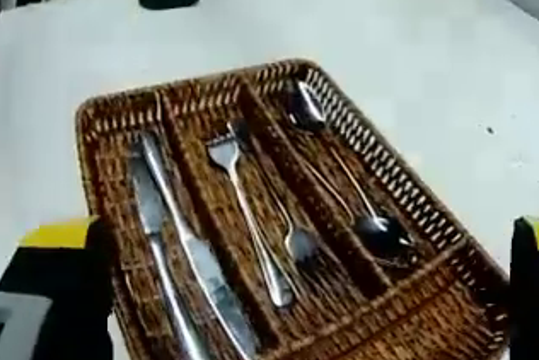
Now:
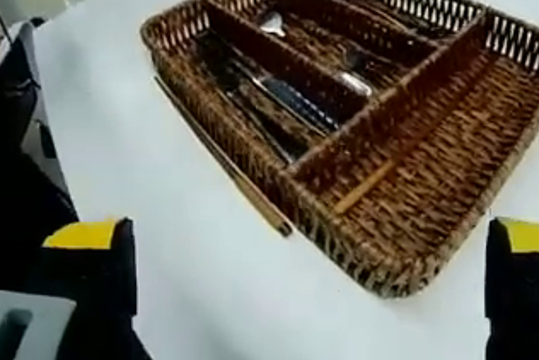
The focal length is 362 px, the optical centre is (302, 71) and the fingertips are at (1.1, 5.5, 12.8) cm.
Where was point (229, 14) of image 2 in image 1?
[179, 132]
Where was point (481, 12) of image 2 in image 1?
[460, 240]
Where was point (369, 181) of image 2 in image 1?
out of view
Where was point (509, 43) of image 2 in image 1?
[472, 275]
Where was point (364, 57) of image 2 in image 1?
[311, 244]
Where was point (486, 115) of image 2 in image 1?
[409, 354]
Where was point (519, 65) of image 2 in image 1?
[472, 296]
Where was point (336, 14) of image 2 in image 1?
[299, 179]
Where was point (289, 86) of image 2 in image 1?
[213, 257]
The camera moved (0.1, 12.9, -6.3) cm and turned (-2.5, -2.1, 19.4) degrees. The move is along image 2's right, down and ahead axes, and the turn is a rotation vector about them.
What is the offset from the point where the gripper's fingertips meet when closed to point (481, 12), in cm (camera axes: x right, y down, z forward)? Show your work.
In image 1: (460, 240)
Lens distortion: too large to triangulate
Depth by eye: about 30.5 cm
Right of the camera: about 16.7 cm
Down from the camera: about -5.5 cm
Offset = (right, down, depth) - fingertips = (16.7, -5.5, 30.5) - (1.1, 5.5, 12.8) = (15.6, -11.0, 17.7) cm
Between the fingers? no
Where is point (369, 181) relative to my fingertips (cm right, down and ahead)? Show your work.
In image 1: out of view, so can't triangulate
Depth by eye: about 22.9 cm
Right of the camera: about 4.4 cm
Down from the camera: about 7.3 cm
Offset = (right, down, depth) - fingertips = (4.4, 7.3, 22.9) - (1.1, 5.5, 12.8) = (3.3, 1.8, 10.1) cm
Between the fingers? no
